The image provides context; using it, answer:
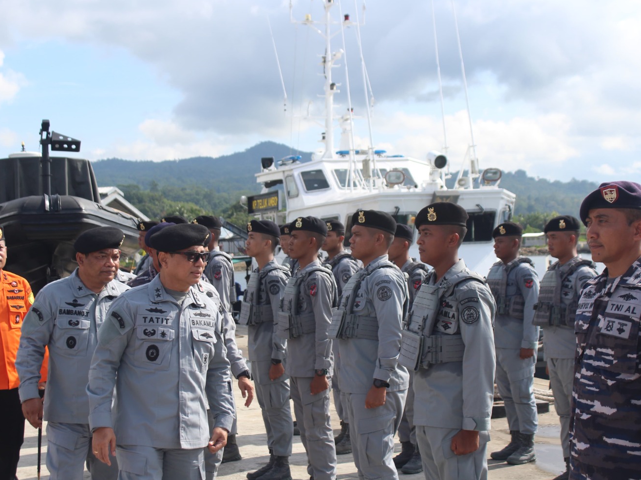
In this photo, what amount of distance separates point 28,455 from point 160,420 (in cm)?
346

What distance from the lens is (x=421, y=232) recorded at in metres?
3.66

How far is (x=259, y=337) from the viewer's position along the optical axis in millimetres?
5538

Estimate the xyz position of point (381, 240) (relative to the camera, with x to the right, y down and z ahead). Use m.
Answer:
(0.39, 0.00, 4.33)

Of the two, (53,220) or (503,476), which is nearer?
(503,476)

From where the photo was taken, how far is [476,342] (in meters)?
3.26

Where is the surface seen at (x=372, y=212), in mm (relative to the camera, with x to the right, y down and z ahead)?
(343, -179, 4378)

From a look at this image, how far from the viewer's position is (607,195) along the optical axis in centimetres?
266

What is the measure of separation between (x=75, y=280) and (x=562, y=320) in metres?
3.64

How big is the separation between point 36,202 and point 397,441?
17.4 ft

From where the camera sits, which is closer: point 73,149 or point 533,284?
point 533,284

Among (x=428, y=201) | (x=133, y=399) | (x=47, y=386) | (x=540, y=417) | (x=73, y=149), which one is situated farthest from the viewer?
(x=428, y=201)

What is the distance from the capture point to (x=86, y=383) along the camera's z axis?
3.65 meters

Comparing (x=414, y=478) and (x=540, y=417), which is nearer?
(x=414, y=478)

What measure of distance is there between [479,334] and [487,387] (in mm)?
255

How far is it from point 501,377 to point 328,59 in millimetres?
13254

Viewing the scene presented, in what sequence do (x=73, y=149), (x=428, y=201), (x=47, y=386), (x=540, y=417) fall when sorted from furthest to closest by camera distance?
(x=428, y=201)
(x=73, y=149)
(x=540, y=417)
(x=47, y=386)

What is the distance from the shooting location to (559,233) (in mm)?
5479

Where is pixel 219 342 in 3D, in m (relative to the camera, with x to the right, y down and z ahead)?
(-0.51, 0.51, 3.33)

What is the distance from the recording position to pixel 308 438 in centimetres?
472

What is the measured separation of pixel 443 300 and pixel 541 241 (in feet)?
141

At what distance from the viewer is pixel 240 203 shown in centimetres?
1678

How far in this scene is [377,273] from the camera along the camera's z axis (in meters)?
4.09
